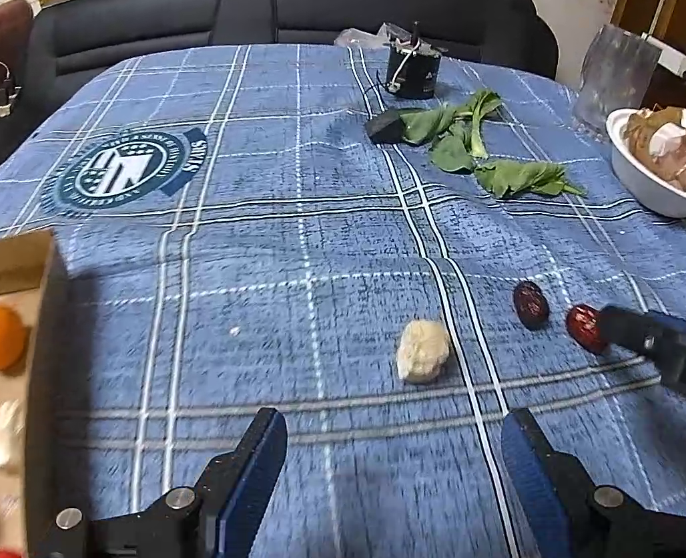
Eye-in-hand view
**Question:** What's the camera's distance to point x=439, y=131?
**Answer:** 0.354 m

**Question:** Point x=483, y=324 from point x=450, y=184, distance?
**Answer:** 0.130 m

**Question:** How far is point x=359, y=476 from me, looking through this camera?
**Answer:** 0.155 m

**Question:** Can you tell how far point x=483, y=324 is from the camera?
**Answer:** 0.211 m

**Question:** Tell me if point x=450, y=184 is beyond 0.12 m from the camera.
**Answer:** yep

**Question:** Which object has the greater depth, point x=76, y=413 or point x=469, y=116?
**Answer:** point x=469, y=116

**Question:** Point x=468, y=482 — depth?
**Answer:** 0.153 m

